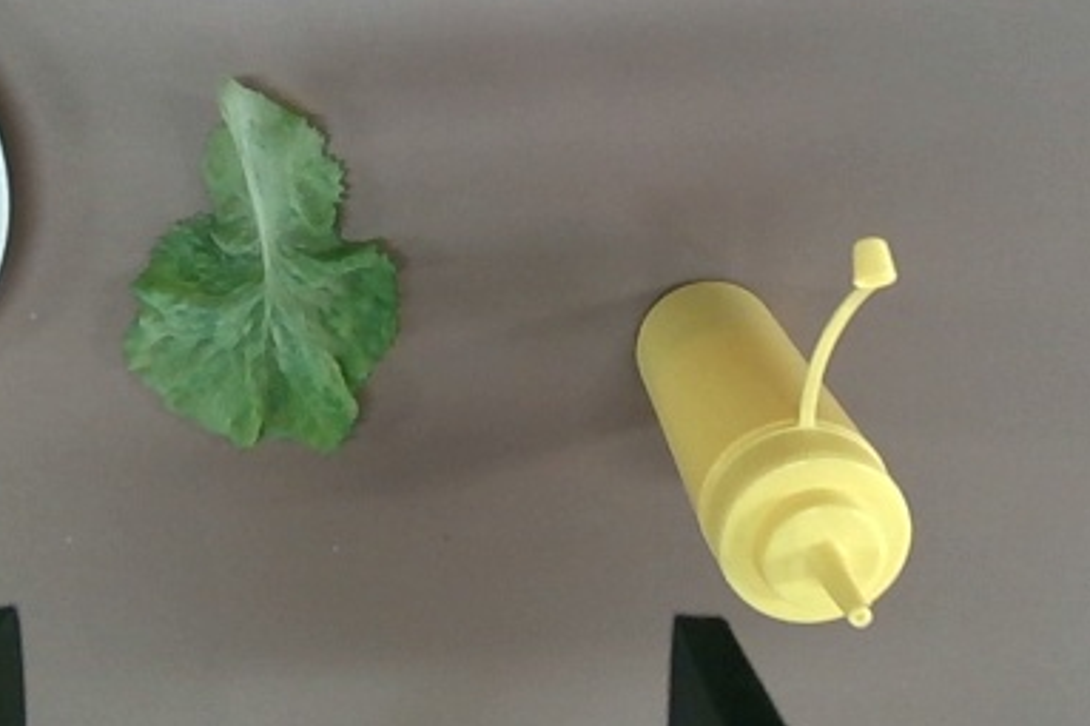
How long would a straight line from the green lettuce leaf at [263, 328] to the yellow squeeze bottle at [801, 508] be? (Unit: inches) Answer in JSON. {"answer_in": 9.7}
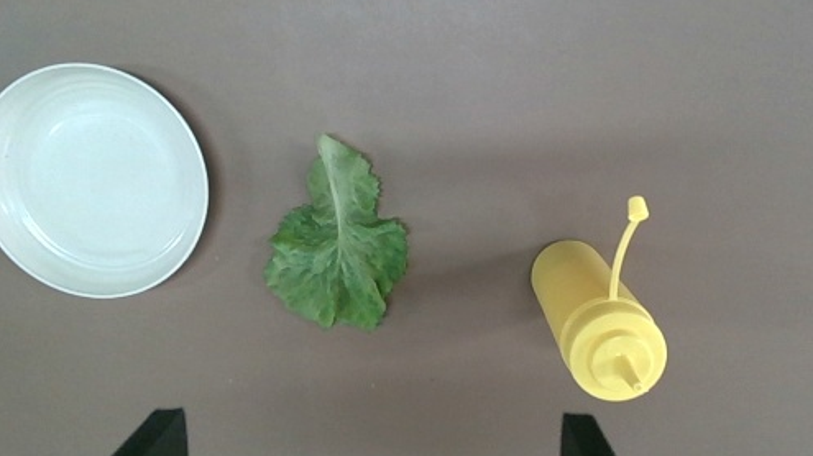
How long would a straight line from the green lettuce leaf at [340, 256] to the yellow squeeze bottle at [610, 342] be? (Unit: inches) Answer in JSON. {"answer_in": 9.6}
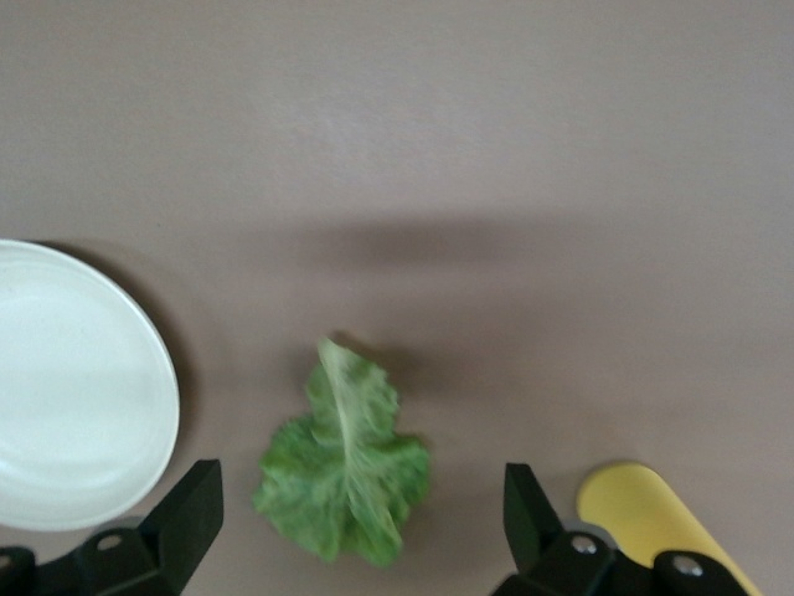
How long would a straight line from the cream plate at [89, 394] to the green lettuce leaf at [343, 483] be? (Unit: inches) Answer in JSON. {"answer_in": 7.3}
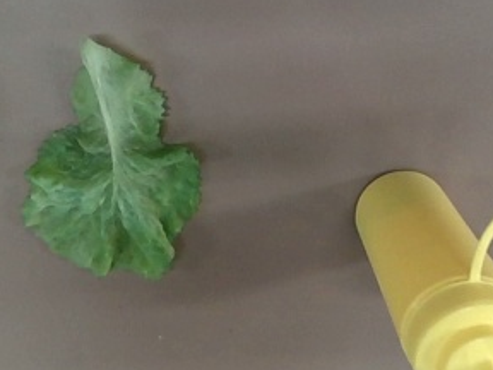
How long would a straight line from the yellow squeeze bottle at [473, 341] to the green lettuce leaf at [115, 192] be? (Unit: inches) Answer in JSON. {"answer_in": 9.6}
